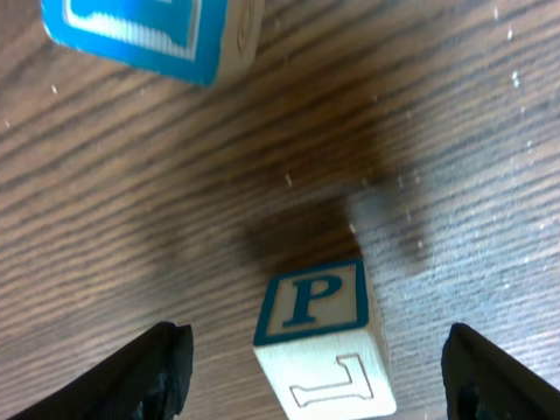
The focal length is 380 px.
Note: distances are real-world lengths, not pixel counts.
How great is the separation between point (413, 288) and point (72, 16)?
0.343ft

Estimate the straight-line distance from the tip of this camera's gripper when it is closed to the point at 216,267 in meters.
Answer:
0.038

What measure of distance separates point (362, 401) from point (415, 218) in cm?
4.9

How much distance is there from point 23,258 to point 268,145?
0.093 metres

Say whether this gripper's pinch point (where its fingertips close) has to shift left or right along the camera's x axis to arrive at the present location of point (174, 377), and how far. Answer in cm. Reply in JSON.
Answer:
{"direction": "left", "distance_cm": 3.2}

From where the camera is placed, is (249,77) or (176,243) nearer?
(249,77)

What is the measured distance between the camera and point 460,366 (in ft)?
0.248

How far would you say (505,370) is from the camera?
66 mm

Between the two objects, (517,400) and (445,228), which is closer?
(517,400)

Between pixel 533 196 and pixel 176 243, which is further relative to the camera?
pixel 176 243

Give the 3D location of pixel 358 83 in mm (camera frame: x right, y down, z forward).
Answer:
(19, -30, 89)

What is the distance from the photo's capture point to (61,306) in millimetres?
137

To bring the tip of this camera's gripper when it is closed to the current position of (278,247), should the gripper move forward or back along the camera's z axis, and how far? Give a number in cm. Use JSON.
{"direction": "forward", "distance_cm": 1.8}

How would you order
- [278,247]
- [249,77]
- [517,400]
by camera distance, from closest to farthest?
[517,400], [249,77], [278,247]

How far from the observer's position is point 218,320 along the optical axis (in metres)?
0.129

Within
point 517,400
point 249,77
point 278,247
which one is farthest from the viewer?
point 278,247

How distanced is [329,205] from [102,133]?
0.065m

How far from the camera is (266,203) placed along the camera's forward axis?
107mm

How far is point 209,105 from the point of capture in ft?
0.319

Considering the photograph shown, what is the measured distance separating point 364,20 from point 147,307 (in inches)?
4.32

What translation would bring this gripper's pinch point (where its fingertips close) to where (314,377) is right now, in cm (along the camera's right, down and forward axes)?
(0.3, 0.5, -0.8)

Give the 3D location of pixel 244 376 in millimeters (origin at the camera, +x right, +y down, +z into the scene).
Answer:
(-13, 61, 140)

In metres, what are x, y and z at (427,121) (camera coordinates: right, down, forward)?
(0.036, -0.022, 0.091)

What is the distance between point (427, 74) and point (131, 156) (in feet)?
0.262

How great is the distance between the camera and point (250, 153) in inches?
3.99

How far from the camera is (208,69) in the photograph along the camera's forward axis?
6.3cm

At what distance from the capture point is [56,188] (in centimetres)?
11.5
